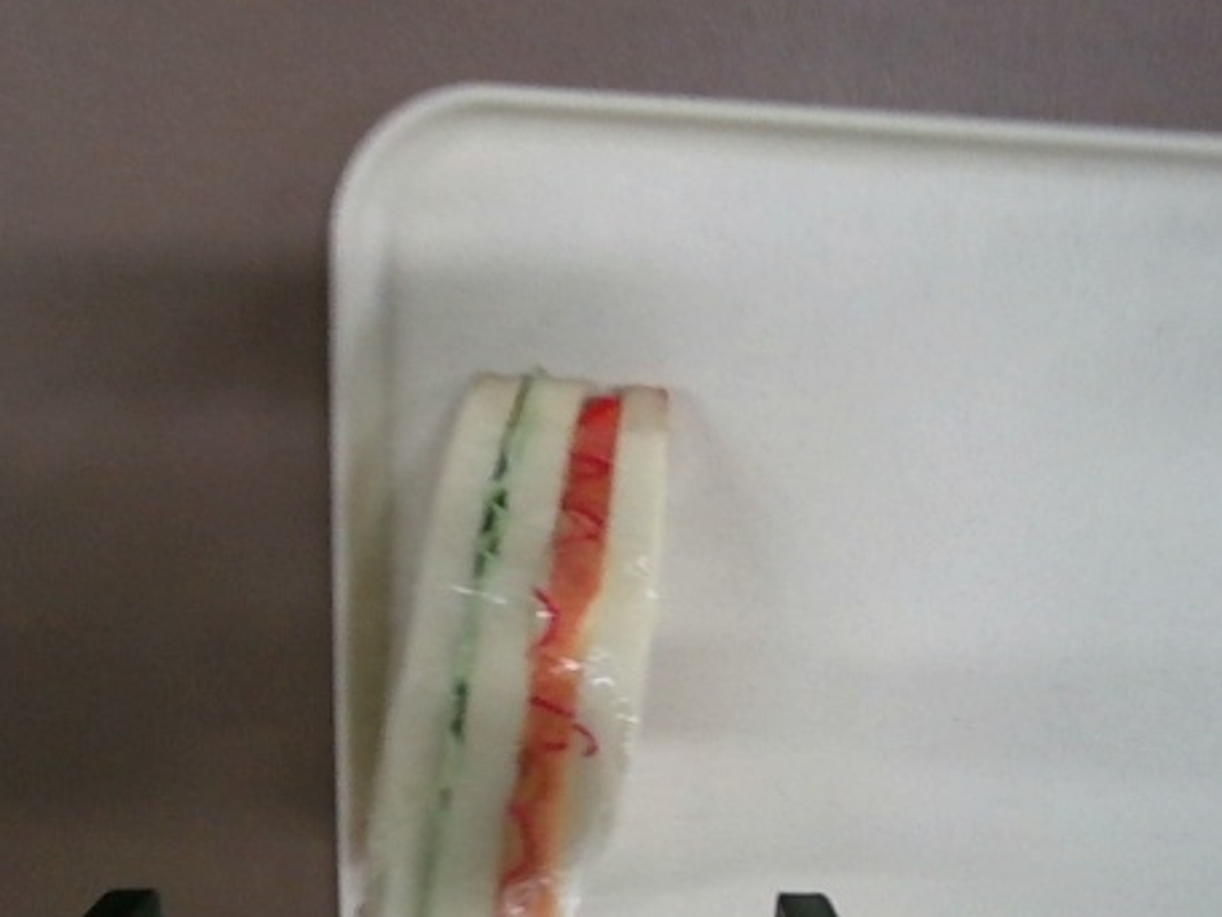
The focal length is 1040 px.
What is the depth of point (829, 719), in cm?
27.8
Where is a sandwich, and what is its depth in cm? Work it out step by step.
Position in the image: (505, 770)
Endpoints: (385, 736), (620, 776)
Apparent size = sqrt((620 - 385)^2 + (776 - 736)^2) = 238 px
Actual size ≈ 4.7 cm
Depth = focal length * actual size / apparent size = 1040 * 4.7 / 238 = 20.5 cm
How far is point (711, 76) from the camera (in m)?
0.225
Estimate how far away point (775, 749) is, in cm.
28.2
